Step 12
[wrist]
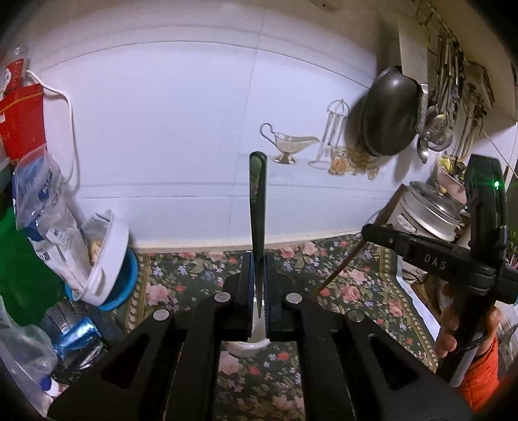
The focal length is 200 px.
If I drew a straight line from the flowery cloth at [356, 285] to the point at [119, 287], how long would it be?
22.6 inches

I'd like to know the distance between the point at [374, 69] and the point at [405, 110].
4.6 inches

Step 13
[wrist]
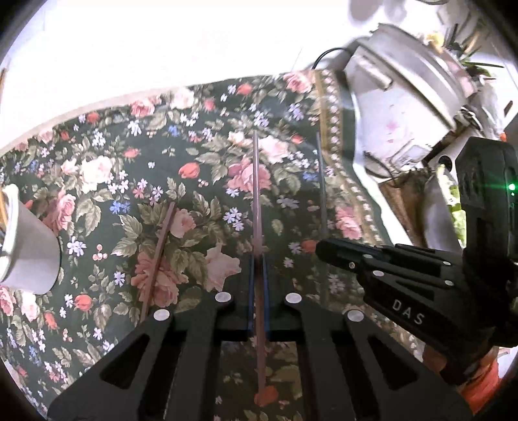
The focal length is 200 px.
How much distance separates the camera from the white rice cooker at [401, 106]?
8.5 inches

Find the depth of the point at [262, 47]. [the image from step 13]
10.1 inches

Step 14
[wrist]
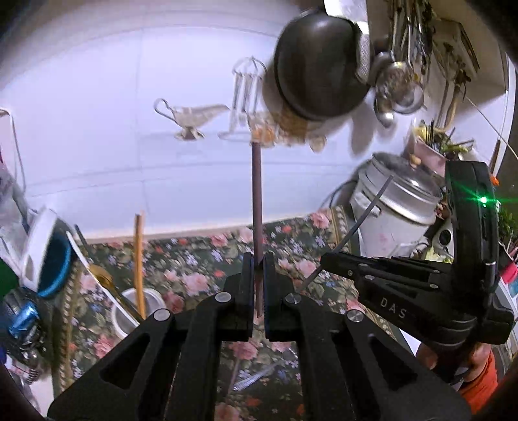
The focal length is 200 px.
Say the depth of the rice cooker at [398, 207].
14.0 inches

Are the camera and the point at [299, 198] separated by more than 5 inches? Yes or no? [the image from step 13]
Yes

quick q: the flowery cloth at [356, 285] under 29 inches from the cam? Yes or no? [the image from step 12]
Yes

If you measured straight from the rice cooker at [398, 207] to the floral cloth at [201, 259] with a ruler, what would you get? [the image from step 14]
17.9 inches

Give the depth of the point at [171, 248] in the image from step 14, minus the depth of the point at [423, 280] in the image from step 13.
13.9 inches

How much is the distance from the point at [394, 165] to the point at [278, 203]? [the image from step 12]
15.4 inches

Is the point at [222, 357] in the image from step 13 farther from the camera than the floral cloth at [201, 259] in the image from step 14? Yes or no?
No

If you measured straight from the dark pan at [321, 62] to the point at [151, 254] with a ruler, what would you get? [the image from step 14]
20.2 inches

